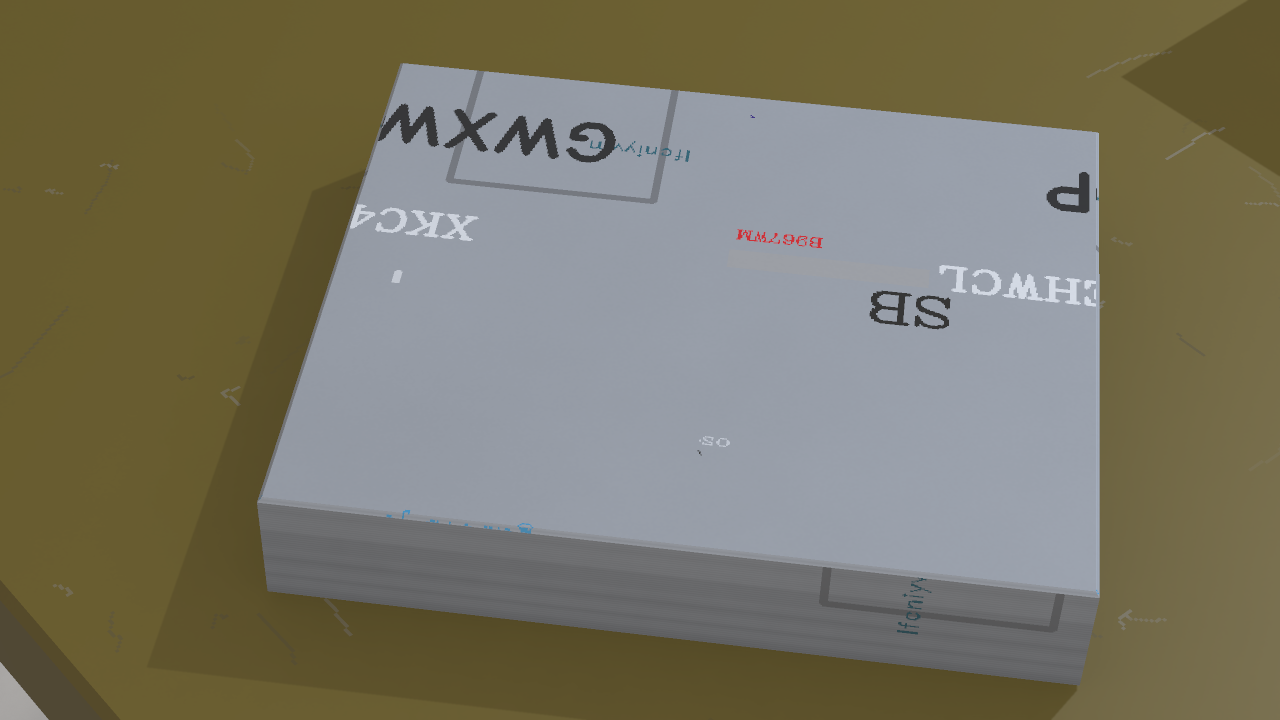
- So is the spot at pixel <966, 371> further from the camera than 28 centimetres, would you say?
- Yep
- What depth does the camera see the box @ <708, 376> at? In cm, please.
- Approximately 49.4 centimetres
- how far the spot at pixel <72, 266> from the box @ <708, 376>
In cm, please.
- Approximately 15.1 centimetres
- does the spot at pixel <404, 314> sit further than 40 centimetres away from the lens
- Yep
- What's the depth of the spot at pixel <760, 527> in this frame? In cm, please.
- Approximately 46.6 centimetres
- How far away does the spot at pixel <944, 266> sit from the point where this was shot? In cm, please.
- Approximately 51.9 centimetres
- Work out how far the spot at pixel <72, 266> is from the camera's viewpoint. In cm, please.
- Approximately 55.3 centimetres
